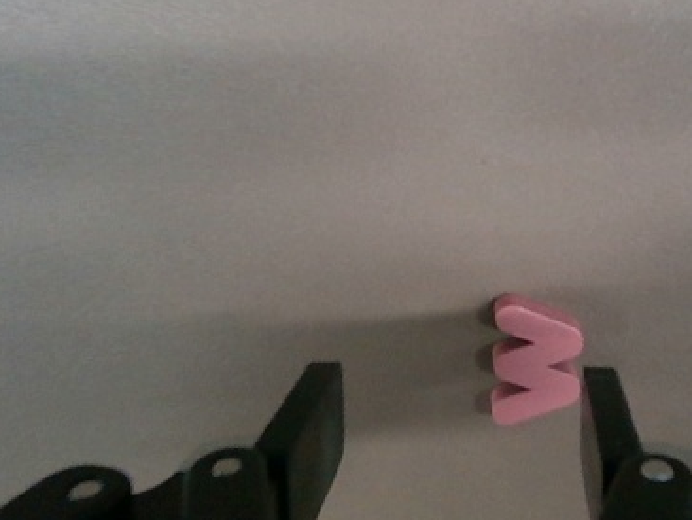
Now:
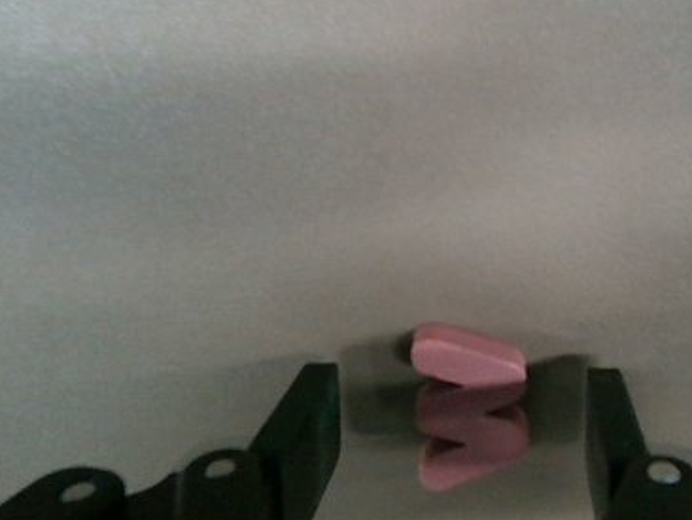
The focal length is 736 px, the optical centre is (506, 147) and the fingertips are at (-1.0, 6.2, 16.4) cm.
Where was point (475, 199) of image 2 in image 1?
[516, 192]
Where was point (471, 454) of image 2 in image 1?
[536, 397]
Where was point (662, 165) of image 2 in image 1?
[681, 177]
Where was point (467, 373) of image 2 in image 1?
[537, 332]
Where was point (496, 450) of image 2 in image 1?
[557, 394]
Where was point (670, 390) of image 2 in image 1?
[691, 359]
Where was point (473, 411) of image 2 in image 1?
[538, 363]
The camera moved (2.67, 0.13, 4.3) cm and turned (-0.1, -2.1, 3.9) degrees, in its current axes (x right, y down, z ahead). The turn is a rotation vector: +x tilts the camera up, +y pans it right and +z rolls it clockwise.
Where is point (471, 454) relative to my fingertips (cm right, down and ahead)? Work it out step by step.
Match in image 1: (536, 397)
Lens distortion: small
Corrected for the turn = (536, 397) rotated by (0.1, 2.1, -3.9) degrees = (580, 393)
Parallax in x = 580 − 471 = 109 px
Pixels from centre = 580 − 506 = 74 px
Depth = (focal length × move right − pixels from centre × move ahead) / parallax = (736 × 2.67 − 74 × 4.3) / 109 = (1965.12 − 318.2) / 109 = 1646.92 / 109 = 15.1 cm
Right of the camera = (x − centre x) × depth / focal length = (471 − 506) × 15.1 / 736 = -0.7 cm
Down from the camera = (y − centre y) × depth / focal length = (454 − 147) × 15.1 / 736 = 6.3 cm
From the fingertips = (right, down, depth) − fingertips = (-0.7, 6.3, 15.1) − (-1.0, 6.2, 16.4) = (0.3, 0.1, -1.3) cm
Between the fingers? yes
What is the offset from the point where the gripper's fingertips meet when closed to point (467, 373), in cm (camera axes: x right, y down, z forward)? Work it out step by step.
Match in image 1: (537, 332)
Lens distortion: small
Corrected for the turn = (537, 332) rotated by (0.1, 2.1, -3.9) degrees = (577, 328)
Parallax in x = 577 − 467 = 110 px
Pixels from centre = 577 − 506 = 71 px
Depth = (focal length × move right − pixels from centre × move ahead) / parallax = (736 × 2.67 − 71 × 4.3) / 110 = (1965.12 − 305.3) / 110 = 1659.82 / 110 = 15.1 cm
Right of the camera = (x − centre x) × depth / focal length = (467 − 506) × 15.1 / 736 = -0.8 cm
Down from the camera = (y − centre y) × depth / focal length = (373 − 147) × 15.1 / 736 = 4.6 cm
From the fingertips = (right, down, depth) − fingertips = (-0.8, 4.6, 15.1) − (-1.0, 6.2, 16.4) = (0.2, -1.6, -1.3) cm
Between the fingers? maybe
